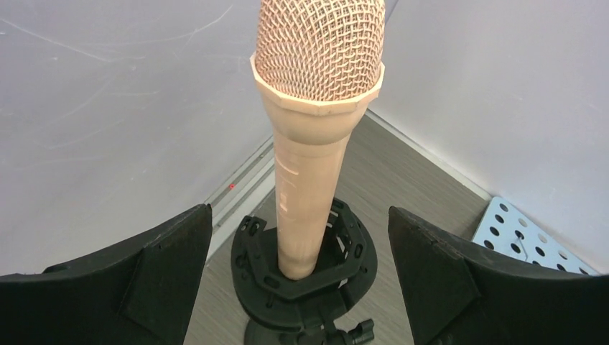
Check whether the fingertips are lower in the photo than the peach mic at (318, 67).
yes

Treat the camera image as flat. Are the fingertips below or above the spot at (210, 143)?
below

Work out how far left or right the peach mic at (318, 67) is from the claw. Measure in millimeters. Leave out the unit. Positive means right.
7

